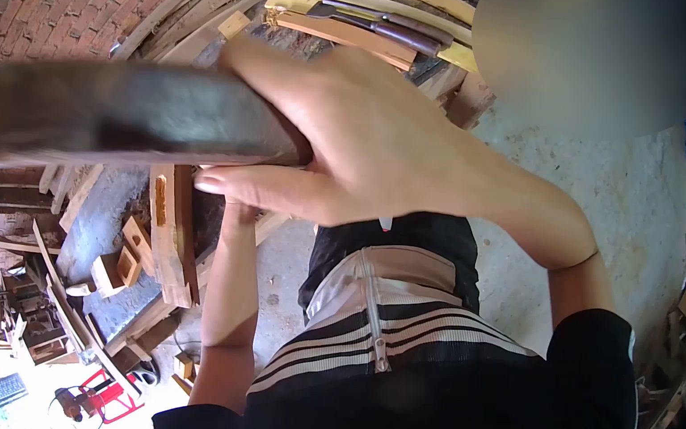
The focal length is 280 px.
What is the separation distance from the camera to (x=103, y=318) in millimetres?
577

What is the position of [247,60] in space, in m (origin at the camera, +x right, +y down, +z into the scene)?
(-0.037, -0.061, 0.091)

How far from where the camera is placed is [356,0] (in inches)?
16.97

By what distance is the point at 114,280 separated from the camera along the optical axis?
0.51m

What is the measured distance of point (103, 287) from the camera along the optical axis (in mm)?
493

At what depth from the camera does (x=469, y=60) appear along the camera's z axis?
44.0cm

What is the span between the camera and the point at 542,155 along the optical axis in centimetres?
104.7

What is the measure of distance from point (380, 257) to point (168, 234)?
1.347 ft

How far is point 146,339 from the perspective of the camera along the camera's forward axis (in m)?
0.97

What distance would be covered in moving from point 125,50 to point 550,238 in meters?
1.56

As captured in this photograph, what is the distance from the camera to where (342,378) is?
194mm

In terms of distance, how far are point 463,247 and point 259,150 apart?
1.565 feet

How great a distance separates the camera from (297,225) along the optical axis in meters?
1.17

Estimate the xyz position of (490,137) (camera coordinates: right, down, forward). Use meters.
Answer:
(0.672, -0.335, 1.079)

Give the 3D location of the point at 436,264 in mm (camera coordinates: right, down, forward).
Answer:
(145, 77, 401)
